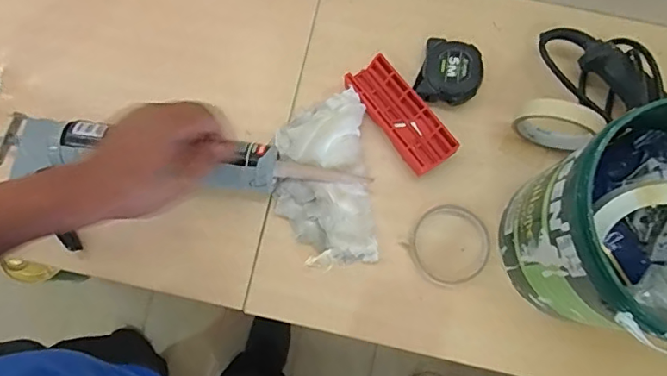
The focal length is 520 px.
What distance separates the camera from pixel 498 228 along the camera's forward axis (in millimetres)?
562

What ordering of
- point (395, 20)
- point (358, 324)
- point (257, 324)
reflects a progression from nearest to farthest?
point (358, 324) → point (395, 20) → point (257, 324)

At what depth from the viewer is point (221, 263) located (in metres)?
0.563

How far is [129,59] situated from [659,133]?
0.561 metres

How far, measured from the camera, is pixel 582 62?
0.556 meters

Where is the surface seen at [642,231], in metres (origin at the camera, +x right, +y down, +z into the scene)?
(0.246, 0.035, 0.415)

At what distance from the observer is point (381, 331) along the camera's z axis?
1.810 ft

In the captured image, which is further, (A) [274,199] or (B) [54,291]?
(B) [54,291]

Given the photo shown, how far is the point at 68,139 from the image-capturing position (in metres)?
0.539

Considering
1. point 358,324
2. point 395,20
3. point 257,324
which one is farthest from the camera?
point 257,324

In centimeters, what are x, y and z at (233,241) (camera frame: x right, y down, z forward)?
(-10.9, 5.8, 56.7)

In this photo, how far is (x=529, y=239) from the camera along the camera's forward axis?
18.74 inches

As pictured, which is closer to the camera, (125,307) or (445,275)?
(445,275)

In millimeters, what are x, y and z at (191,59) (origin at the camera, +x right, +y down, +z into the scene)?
(-170, -154, 626)

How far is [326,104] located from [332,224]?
0.422ft

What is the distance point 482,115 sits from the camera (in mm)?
591

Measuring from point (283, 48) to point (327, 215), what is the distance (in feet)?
0.690

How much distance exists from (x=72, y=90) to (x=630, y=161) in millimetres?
591

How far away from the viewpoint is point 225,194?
22.45 inches

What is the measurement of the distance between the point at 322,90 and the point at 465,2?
0.201m

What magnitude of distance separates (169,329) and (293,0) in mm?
977

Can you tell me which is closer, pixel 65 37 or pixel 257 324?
pixel 65 37

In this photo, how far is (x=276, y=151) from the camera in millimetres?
557
